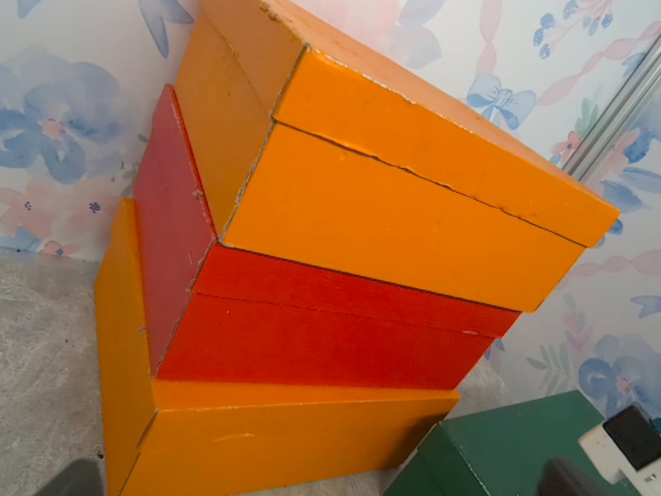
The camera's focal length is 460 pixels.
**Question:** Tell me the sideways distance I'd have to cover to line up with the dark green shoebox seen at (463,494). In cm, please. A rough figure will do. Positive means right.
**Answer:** 12

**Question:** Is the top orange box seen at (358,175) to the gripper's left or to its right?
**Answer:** right

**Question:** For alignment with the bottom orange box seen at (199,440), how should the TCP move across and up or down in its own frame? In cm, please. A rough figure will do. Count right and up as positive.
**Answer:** [-9, -20]

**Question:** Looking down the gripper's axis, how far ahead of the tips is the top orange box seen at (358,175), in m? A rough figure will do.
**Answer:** 0.19

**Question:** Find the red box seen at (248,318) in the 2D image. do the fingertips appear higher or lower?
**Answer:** lower

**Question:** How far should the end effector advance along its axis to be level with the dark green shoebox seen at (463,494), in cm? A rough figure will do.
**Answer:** 20

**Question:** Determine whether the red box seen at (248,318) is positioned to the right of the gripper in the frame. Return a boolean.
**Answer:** false

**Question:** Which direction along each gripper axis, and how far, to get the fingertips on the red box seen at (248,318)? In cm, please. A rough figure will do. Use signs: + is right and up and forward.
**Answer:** [-5, -11, 19]

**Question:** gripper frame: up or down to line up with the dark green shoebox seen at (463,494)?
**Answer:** down

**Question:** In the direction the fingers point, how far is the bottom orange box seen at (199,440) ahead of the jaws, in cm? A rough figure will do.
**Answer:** 17

